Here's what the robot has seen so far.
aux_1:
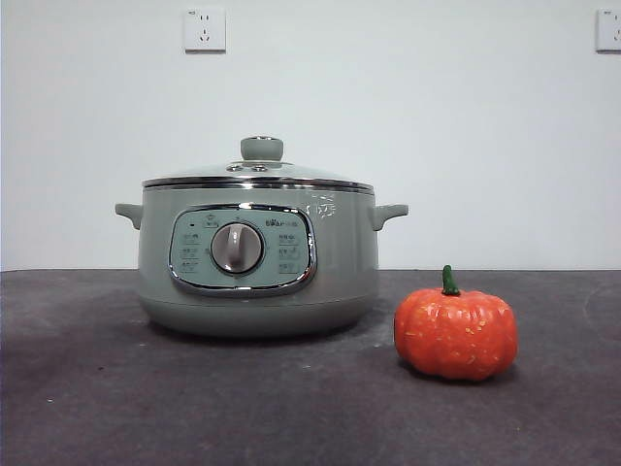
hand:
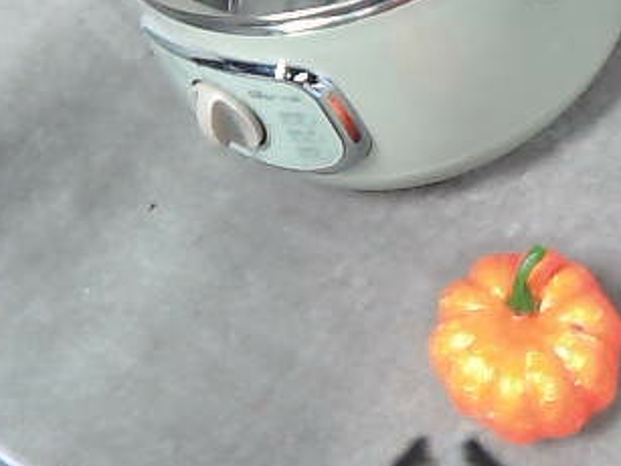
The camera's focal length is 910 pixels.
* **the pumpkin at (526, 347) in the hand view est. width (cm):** 7.9
